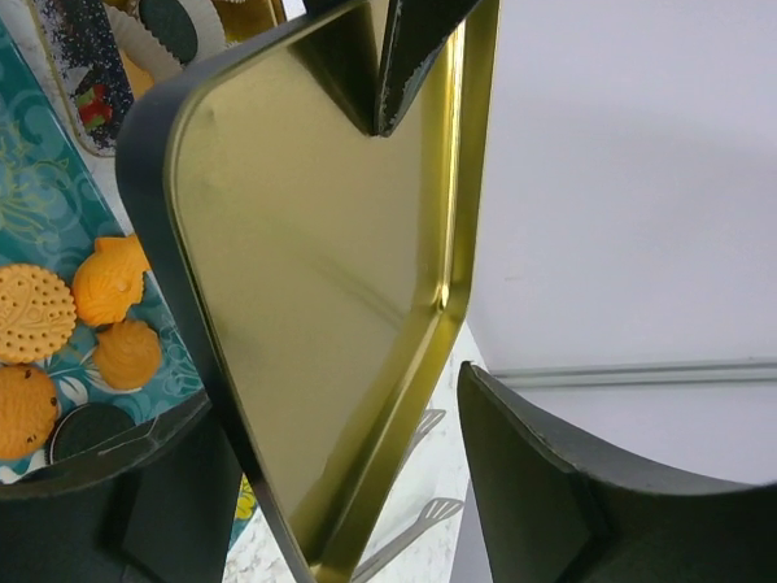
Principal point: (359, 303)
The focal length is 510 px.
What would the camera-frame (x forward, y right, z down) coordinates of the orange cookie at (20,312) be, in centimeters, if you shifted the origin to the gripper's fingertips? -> (9.0, -16.0, -1.7)
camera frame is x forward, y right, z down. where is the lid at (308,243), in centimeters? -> (13.4, -1.4, -1.6)
